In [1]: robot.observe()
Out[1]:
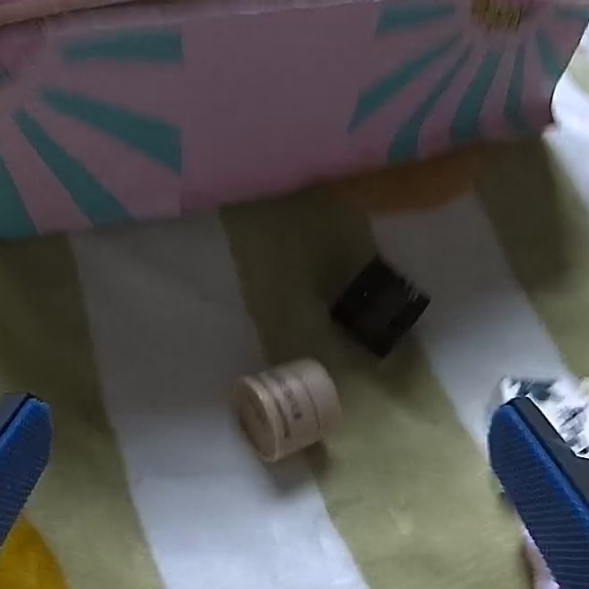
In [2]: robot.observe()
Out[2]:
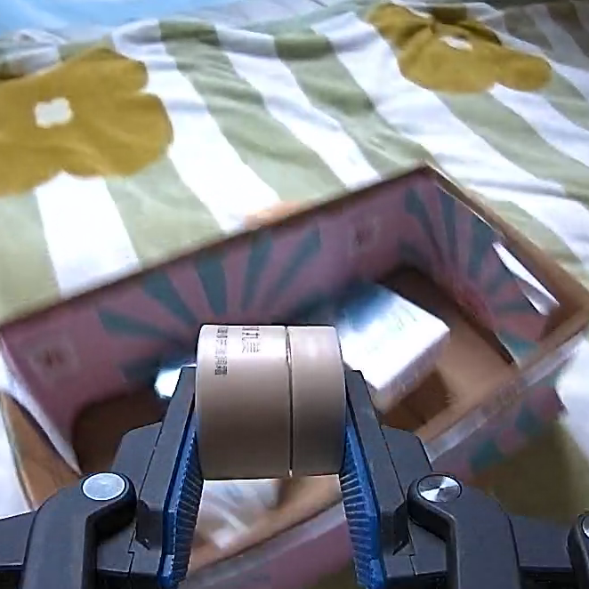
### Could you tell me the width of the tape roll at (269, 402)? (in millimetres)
About 30 millimetres.

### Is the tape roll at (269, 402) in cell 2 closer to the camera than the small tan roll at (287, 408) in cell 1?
Yes.

